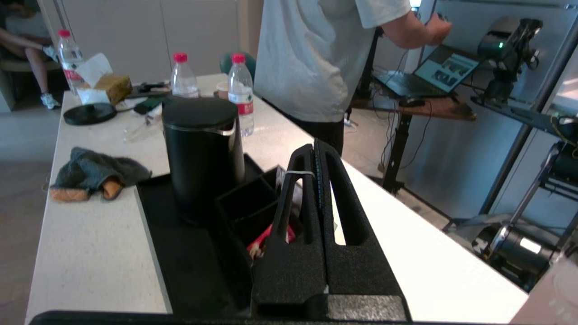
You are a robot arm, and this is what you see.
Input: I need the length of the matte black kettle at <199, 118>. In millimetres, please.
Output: 183 mm
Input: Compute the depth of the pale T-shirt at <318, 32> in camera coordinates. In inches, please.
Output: 34.9 in
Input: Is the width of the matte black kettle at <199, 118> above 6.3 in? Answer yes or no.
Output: no
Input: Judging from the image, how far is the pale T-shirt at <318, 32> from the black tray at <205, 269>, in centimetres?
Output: 75.3 cm
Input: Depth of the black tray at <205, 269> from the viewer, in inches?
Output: 16.8 in
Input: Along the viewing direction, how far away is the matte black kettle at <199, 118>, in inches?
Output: 16.8 in
